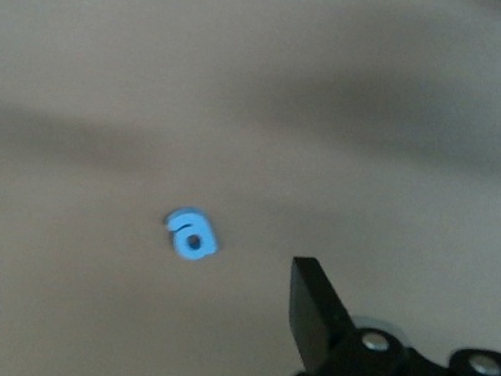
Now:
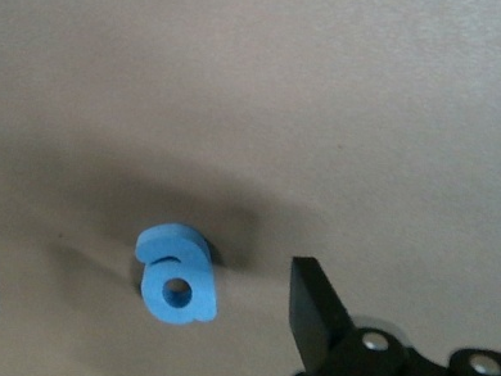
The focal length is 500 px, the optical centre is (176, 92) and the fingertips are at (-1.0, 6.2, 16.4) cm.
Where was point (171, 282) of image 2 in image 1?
[190, 238]
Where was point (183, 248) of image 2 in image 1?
[193, 219]
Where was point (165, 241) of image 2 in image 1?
[183, 218]
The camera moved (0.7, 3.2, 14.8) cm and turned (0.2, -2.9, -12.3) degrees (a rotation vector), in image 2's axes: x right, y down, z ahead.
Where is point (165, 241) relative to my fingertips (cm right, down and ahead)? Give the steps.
Match in image 1: (183, 218)
Lens distortion: small
Without the rotation = (183, 218) rotated by (-0.2, 2.9, 12.3) degrees = (181, 221)
Parallax in y = 221 - 241 = -20 px
Pixels from centre = 221 - 92 = 129 px
Depth = (focal length * move down - pixels from centre * move ahead) / parallax = (500 * 3.2 - 129 * 14.8) / (-20) = (1600 - 1909.2) / (-20) = -309.2 / (-20) = 15.5 cm
Right of the camera = (x - centre x) * depth / focal length = (165 - 176) * 15.5 / 500 = -0.3 cm
Down from the camera = (y - centre y) * depth / focal length = (241 - 92) * 15.5 / 500 = 4.6 cm
From the fingertips = (right, down, depth) - fingertips = (-0.3, 4.6, 15.5) - (-1.0, 6.2, 16.4) = (0.7, -1.6, -0.9) cm
Between the fingers? maybe
